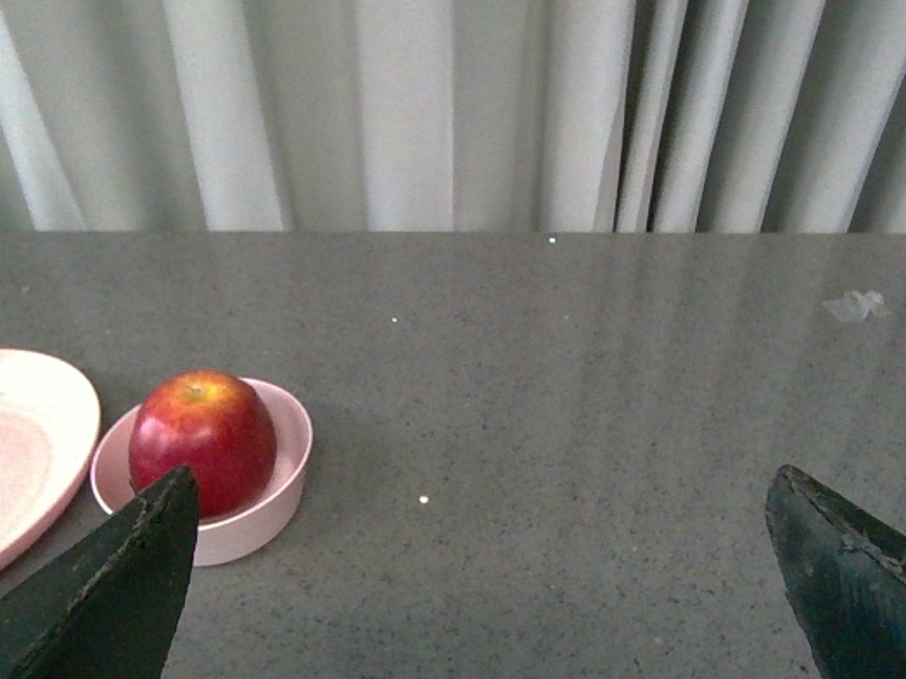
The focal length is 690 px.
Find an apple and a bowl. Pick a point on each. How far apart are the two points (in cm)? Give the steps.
Apple: at (204, 418), depth ≈ 35.6 cm
Bowl: at (230, 538), depth ≈ 35.9 cm
Offset across the image ≈ 6.4 cm
Depth offset = 35.9 − 35.6 = 0.3 cm
Distance = √(offset across the image² + depth offset²) = √(6.4² + 0.3²) = 6.4 cm
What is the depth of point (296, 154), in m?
0.705
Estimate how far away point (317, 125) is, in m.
0.685
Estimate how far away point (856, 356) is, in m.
0.533
